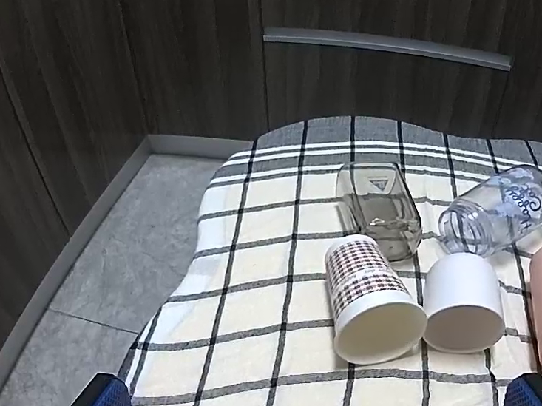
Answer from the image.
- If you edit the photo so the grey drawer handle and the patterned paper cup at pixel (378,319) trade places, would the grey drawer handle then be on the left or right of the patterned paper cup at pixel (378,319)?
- Right.
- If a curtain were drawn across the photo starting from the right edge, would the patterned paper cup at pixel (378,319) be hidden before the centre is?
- Yes.
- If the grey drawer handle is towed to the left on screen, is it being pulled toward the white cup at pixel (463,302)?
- No.
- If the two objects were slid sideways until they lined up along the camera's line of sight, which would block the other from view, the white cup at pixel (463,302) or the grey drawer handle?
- The white cup.
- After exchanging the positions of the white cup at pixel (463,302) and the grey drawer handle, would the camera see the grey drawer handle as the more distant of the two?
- No.
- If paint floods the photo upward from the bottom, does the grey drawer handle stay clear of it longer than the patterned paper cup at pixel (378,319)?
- Yes.
